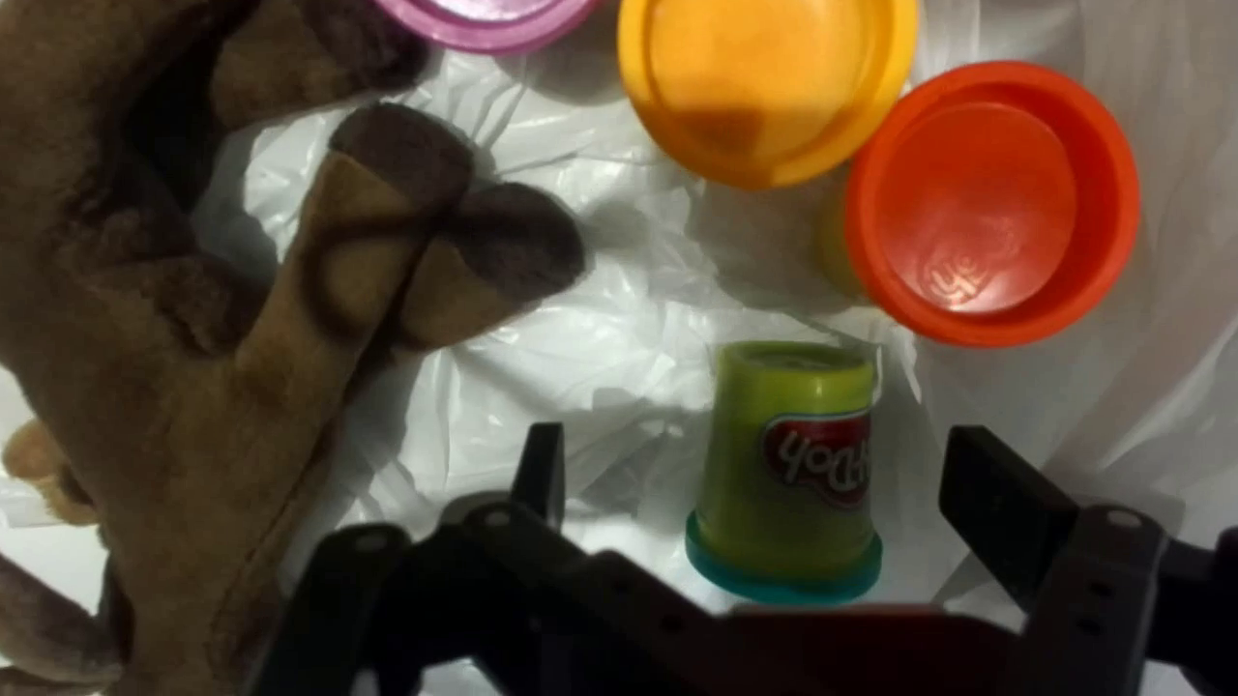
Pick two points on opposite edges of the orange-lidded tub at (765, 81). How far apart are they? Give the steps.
True span ≈ 4.7 cm
Edges: (627, 95), (899, 95)
Span in the image = 899 - 627 = 272 px
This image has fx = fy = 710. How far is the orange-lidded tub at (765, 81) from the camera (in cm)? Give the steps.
Distance from the camera = focal length × true span / span in the image = 710 × 4.7 / 272 = 12.3 cm
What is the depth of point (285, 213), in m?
0.179
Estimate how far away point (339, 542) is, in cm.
10.7
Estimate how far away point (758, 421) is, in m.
0.164
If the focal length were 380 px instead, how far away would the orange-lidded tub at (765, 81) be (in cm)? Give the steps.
Distance from the camera = focal length × true span / span in the image = 380 × 4.7 / 272 = 6.6 cm
